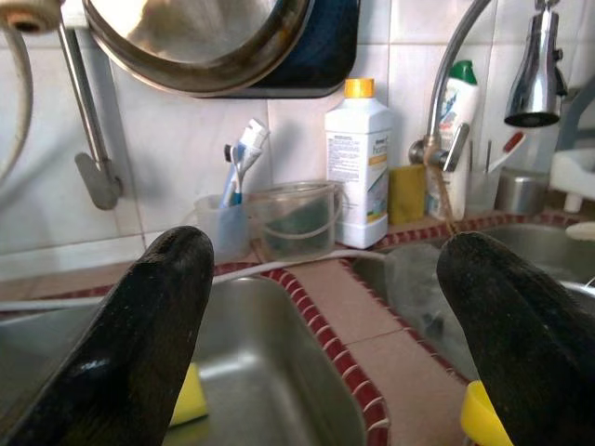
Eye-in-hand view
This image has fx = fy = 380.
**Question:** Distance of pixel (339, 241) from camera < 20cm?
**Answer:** No

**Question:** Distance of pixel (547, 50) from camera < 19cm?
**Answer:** No

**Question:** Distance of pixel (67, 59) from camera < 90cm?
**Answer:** Yes

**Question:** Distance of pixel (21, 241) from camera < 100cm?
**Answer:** Yes

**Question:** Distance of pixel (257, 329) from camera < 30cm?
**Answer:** No

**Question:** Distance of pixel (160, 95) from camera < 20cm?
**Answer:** No

